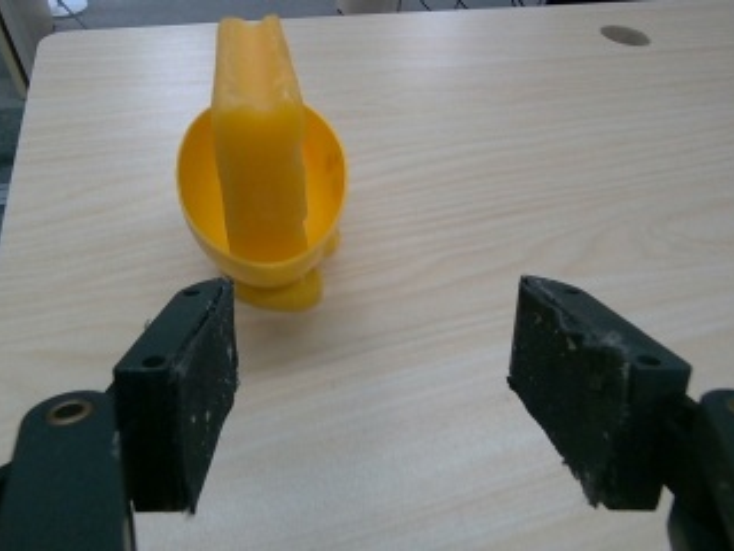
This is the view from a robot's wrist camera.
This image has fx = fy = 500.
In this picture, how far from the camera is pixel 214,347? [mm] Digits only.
84
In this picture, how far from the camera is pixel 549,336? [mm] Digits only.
90
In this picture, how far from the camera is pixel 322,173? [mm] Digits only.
239
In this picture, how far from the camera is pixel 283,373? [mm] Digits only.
215
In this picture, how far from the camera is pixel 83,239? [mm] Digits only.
252
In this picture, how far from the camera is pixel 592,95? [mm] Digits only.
429
